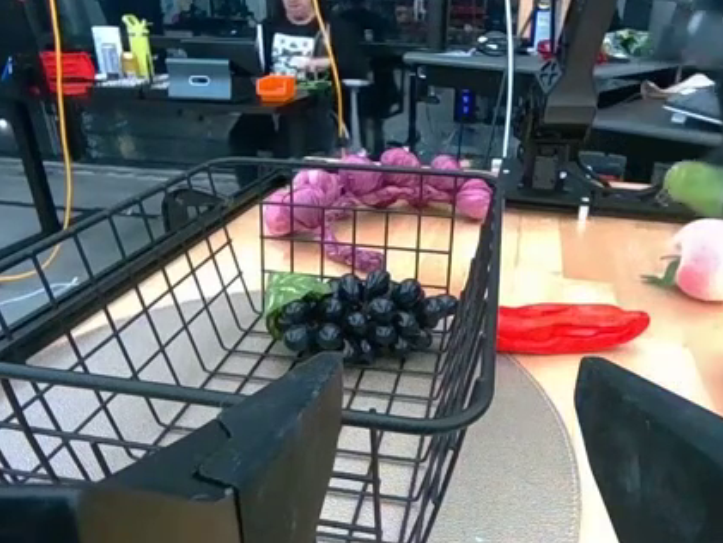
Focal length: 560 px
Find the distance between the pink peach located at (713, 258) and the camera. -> 48.5 cm.
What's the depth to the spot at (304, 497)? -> 8.3 cm.
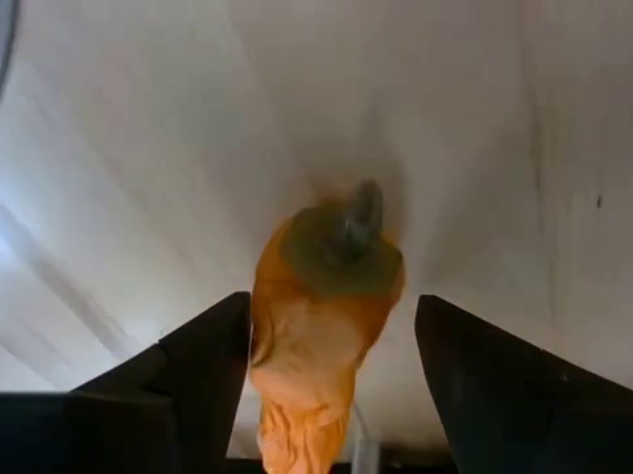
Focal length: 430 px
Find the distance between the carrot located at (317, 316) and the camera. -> 8.9 cm.
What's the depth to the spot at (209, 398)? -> 7.3 cm.
